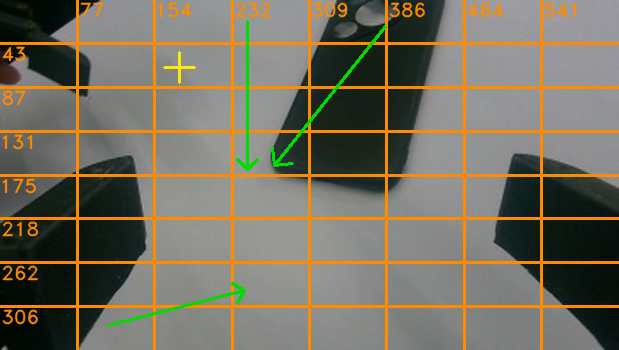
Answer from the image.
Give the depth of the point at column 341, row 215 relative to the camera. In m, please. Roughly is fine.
0.20 m
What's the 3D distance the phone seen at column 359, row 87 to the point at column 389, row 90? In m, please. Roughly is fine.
0.02 m
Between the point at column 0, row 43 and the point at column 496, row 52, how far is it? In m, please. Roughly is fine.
0.29 m
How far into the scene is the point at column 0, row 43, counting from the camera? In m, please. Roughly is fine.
0.20 m
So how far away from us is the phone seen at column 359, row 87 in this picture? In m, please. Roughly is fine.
0.23 m
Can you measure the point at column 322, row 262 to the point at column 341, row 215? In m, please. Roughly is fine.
0.03 m
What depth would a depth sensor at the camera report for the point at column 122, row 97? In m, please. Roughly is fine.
0.30 m
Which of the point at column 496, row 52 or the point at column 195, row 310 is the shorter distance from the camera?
the point at column 195, row 310
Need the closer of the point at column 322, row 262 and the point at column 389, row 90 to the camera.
the point at column 322, row 262
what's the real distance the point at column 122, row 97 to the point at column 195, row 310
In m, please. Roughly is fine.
0.20 m
